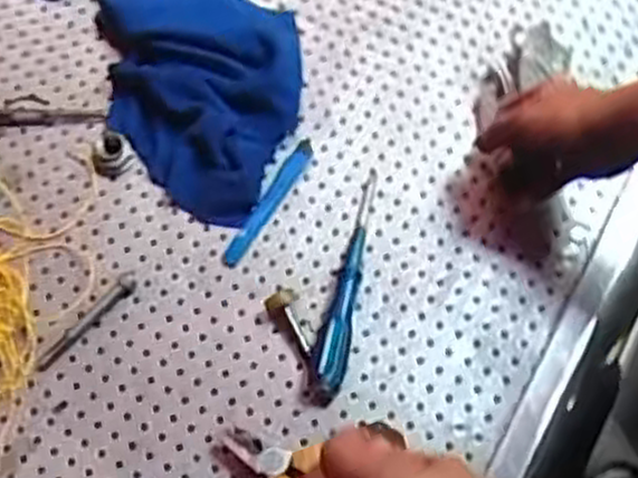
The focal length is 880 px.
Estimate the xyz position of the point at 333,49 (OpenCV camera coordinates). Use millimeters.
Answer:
(14, -180, 837)

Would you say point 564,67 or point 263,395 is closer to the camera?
point 263,395

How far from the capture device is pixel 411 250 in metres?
0.74

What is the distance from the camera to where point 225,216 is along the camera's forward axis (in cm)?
74.7

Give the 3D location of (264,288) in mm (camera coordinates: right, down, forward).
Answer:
(-45, 41, 726)

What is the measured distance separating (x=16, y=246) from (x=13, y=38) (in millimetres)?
221

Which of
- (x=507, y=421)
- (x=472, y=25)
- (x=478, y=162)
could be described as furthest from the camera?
(x=472, y=25)

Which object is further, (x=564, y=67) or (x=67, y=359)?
(x=564, y=67)

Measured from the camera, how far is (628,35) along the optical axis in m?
0.85

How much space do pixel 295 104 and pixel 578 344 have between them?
0.32 m

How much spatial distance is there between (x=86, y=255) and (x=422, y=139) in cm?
31.2

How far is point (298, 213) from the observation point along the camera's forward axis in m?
0.75

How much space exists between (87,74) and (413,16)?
318 mm

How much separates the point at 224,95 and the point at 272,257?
0.14 meters

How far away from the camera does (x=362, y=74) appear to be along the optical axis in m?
0.83

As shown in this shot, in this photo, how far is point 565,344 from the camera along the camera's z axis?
2.280 feet

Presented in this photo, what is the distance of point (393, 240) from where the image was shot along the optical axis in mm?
745

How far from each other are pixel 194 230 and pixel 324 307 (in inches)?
5.09

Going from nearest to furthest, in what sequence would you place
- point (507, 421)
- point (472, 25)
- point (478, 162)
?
1. point (507, 421)
2. point (478, 162)
3. point (472, 25)

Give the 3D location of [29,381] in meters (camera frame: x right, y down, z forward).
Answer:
(-0.226, 0.111, 0.685)

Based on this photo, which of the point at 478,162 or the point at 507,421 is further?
the point at 478,162

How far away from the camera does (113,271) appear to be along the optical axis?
72.7 centimetres

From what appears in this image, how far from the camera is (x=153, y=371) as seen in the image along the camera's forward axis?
0.69 metres
